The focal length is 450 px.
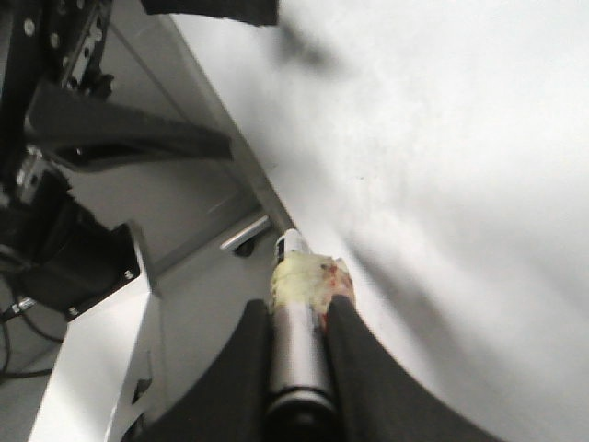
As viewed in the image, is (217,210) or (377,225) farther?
(217,210)

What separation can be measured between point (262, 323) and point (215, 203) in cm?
140.3

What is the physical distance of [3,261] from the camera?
385 millimetres

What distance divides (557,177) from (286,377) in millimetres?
126

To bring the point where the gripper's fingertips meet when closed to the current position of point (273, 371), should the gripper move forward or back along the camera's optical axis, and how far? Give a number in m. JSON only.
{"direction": "back", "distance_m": 0.026}

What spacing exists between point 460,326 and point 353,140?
0.115 metres

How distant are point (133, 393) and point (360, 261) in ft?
1.247

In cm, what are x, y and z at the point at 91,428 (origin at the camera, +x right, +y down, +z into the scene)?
(-22.7, 23.9, 50.0)

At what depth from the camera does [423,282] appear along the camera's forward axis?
0.221 m

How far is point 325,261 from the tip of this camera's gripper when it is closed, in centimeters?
2.3

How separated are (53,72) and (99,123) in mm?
38

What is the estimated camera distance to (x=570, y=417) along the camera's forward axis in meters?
0.163

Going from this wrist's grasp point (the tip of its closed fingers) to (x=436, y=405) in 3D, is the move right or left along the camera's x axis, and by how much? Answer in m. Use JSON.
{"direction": "right", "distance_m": 0.020}

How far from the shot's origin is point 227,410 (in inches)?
2.71

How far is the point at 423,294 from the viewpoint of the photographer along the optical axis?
0.726ft

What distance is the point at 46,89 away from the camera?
16.5 cm

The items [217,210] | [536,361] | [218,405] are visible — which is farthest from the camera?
[217,210]

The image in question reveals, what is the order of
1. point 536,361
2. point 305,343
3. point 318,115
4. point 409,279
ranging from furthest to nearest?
point 318,115
point 409,279
point 536,361
point 305,343

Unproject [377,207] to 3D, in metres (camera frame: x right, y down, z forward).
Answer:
(0.043, -0.002, 0.246)

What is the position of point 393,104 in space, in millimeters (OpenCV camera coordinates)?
(48, -54, 228)

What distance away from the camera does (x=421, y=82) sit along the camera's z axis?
21.1 centimetres

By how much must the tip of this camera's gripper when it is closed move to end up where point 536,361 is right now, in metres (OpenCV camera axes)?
(0.090, 0.025, 0.056)

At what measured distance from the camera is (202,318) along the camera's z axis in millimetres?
1477

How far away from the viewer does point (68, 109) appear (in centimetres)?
16.3

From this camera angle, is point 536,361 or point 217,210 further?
point 217,210

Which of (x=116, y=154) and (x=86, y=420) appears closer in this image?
(x=116, y=154)

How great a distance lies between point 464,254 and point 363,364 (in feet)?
0.431
